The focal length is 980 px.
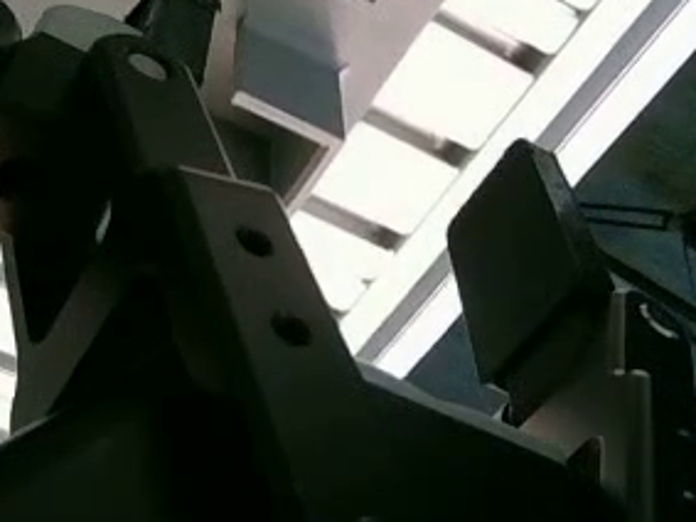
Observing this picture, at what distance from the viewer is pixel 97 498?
7.0cm

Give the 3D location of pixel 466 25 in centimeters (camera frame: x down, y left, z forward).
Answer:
(-7.1, -3.5, 29.1)

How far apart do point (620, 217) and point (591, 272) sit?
1.201 metres

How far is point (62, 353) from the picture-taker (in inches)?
4.08

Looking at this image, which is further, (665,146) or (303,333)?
(665,146)

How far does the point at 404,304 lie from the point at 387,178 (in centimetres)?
5.6

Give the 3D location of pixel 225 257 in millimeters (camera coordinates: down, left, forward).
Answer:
(0, 11, 88)

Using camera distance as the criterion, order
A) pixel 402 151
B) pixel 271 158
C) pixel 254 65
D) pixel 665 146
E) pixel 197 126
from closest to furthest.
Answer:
1. pixel 197 126
2. pixel 254 65
3. pixel 271 158
4. pixel 402 151
5. pixel 665 146

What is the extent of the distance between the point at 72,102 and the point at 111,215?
0.017 meters

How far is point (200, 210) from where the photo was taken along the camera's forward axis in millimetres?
92

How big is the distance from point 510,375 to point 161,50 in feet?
0.215

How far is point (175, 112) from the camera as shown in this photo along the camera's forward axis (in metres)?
0.109

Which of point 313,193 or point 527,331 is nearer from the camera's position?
point 527,331

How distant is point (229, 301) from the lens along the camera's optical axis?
0.083 m

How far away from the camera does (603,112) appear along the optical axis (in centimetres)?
31.2

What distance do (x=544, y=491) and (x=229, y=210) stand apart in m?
0.039

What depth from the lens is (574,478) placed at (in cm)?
9.7

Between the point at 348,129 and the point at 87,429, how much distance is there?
23.5 cm

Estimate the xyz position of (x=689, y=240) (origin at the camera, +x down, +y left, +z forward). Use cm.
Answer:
(-2.9, -43.2, 126.8)

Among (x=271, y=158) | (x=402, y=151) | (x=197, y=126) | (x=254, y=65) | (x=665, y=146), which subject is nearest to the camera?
(x=197, y=126)

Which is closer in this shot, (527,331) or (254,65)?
(527,331)

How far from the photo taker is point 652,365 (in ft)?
0.378

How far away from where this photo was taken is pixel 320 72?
0.280 meters
